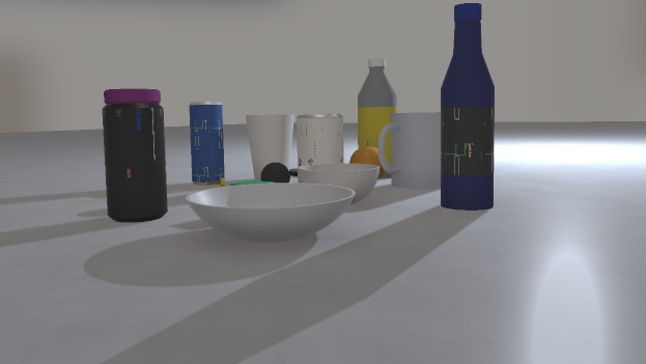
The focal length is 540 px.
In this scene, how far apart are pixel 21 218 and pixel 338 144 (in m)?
0.446

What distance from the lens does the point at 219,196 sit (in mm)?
552

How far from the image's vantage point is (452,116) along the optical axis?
61.1 cm

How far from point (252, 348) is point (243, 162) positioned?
1039mm

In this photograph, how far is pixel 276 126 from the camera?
88.5cm

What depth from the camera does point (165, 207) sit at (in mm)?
595

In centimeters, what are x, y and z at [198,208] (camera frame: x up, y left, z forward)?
(-2.3, 10.6, 46.0)

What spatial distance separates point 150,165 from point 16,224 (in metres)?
0.158

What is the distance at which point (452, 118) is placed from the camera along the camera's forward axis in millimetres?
611

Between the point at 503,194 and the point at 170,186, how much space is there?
0.504 m

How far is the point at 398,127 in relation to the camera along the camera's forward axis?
31.13 inches

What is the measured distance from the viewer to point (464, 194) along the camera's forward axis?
2.016 feet

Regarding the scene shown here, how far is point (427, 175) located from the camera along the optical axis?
30.88 inches

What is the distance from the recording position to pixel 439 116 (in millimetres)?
778

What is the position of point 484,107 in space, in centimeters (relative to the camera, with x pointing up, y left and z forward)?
(8.3, -17.9, 60.3)

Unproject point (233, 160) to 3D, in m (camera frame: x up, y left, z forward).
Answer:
(0.055, 0.222, 1.346)

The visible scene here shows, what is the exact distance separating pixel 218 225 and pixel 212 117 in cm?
43.1
